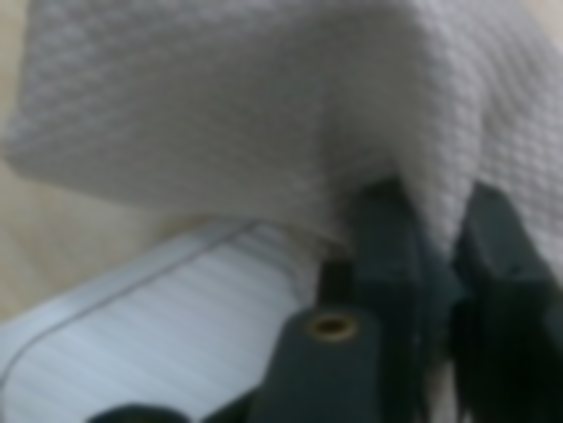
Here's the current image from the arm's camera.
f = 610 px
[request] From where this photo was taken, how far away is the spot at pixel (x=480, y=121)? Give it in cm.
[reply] 8.7 centimetres
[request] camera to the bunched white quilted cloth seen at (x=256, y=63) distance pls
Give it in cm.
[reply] 8.6 centimetres
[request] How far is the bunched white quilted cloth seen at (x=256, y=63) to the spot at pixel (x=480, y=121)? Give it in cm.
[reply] 3.4 centimetres
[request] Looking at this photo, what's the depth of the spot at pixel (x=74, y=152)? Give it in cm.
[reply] 9.6 centimetres
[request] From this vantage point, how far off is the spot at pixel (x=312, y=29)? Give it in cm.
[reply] 8.3 centimetres
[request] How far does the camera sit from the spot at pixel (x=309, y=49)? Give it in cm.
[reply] 8.5 centimetres
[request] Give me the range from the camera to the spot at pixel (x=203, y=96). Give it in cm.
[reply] 9.0 centimetres
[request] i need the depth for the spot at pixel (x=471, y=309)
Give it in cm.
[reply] 7.7 centimetres
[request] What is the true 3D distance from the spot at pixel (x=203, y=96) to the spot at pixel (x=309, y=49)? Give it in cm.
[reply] 1.7 centimetres
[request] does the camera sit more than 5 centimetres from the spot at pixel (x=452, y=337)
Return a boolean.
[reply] True
